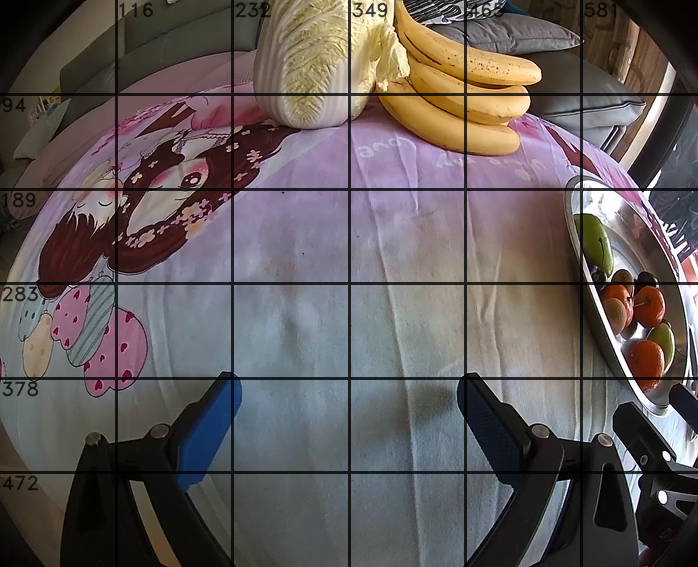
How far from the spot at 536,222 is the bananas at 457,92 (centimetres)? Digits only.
13.1

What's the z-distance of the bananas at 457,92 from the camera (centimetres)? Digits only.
16.6

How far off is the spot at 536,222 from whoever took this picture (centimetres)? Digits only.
17.0

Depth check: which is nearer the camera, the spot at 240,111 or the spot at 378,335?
spot at 378,335

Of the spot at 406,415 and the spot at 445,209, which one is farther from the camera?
spot at 445,209

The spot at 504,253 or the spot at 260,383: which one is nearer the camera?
spot at 260,383

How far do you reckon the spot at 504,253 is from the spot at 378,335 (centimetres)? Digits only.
10.5

